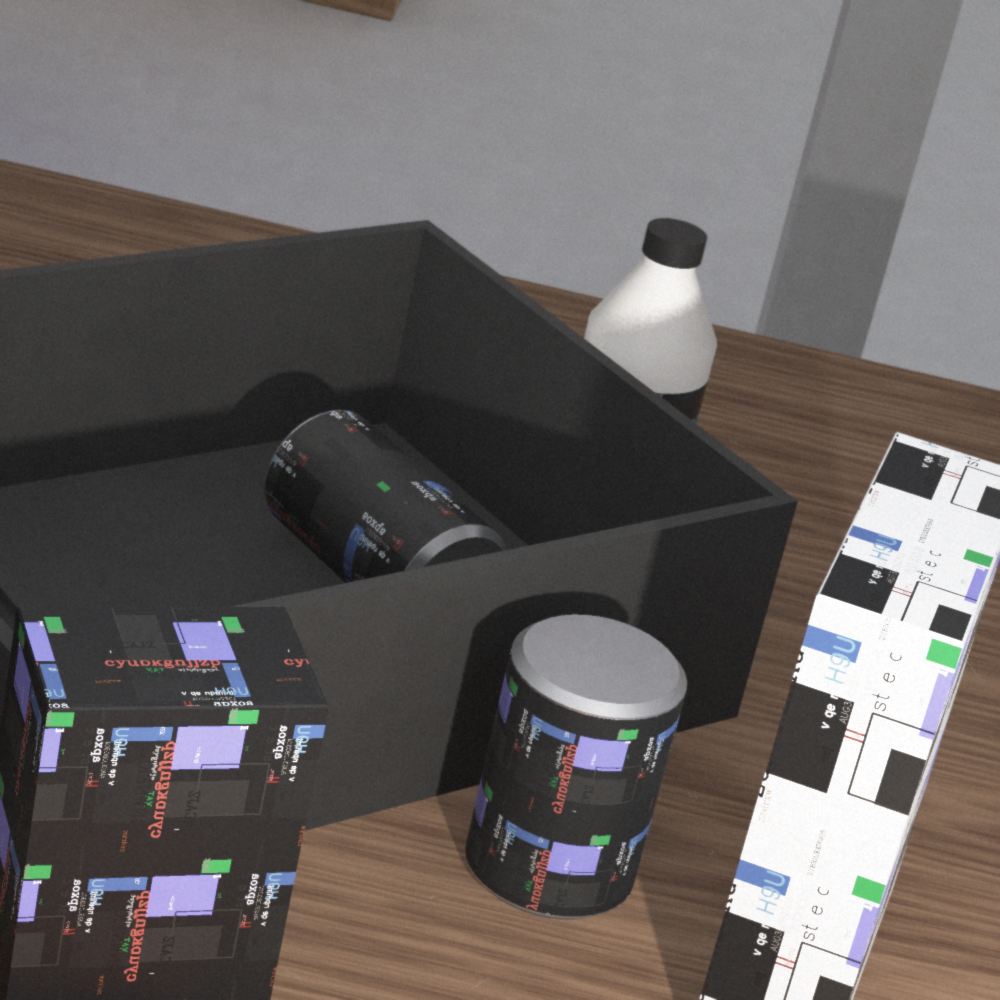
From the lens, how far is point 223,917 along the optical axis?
106.6cm

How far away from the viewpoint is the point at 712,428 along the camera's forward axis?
5.407 feet

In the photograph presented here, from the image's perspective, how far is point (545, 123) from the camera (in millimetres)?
4247

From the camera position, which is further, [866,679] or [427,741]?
[427,741]

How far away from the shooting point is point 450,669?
124.3cm

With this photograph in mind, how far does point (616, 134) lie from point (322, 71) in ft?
1.45

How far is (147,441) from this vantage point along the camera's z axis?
147.5 cm

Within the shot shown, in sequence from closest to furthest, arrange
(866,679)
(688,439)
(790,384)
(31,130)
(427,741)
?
1. (866,679)
2. (427,741)
3. (688,439)
4. (790,384)
5. (31,130)

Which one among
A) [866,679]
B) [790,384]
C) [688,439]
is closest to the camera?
[866,679]

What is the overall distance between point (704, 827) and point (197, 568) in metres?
0.28

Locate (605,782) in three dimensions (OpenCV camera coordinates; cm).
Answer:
(4.3, 11.5, 118.2)

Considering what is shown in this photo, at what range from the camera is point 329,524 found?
138.5 cm

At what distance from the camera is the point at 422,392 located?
5.046ft

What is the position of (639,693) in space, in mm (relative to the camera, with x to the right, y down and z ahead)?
(57, 78, 1178)

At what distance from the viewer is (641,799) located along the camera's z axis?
1.20 m

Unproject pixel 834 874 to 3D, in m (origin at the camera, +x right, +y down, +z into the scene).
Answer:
(0.128, 0.143, 1.110)

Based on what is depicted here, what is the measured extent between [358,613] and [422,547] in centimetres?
15.8

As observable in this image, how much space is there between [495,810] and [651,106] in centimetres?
327.4

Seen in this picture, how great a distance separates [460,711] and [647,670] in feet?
0.34

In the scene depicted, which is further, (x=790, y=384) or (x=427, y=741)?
(x=790, y=384)

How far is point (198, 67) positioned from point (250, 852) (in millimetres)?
3226

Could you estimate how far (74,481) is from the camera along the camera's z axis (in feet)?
4.76
